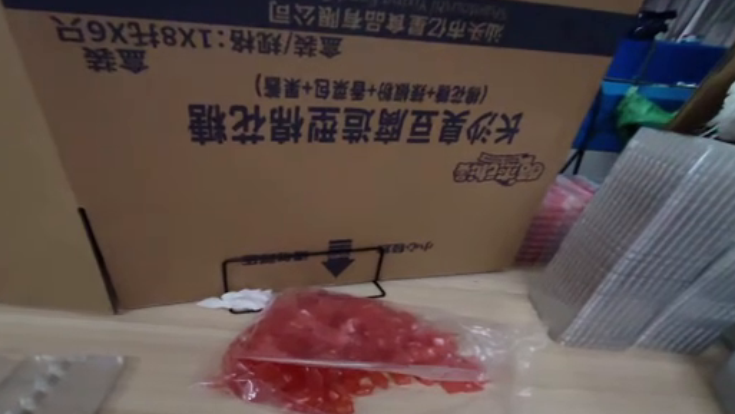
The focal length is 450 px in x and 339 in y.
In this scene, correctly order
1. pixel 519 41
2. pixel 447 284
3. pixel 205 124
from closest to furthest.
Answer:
1. pixel 205 124
2. pixel 519 41
3. pixel 447 284

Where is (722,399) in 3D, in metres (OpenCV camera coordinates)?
(0.456, 0.329, 0.548)

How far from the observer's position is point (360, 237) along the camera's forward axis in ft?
2.137

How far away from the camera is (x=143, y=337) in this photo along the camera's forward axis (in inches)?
20.94

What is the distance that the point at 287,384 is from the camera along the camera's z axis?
443 mm

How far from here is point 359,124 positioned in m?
0.552

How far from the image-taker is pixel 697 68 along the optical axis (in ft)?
5.853

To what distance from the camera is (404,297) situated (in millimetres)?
686

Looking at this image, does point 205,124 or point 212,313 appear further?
point 212,313

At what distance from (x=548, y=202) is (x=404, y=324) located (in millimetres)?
402

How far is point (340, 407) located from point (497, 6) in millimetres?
574

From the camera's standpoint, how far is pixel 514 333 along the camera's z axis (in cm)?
57.9

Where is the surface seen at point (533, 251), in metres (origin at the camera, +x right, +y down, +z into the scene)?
(0.297, 0.113, 0.822)

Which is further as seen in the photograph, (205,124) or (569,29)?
(569,29)

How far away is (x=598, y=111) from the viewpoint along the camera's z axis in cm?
162.8

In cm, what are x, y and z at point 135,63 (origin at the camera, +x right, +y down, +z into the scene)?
(-20.3, -16.0, 42.9)

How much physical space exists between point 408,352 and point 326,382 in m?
0.112

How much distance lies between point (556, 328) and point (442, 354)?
0.210 meters

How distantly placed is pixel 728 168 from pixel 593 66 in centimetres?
22.7

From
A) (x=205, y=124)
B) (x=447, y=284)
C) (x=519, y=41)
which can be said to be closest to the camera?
(x=205, y=124)

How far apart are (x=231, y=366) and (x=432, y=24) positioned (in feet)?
1.693

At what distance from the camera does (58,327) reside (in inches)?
21.32
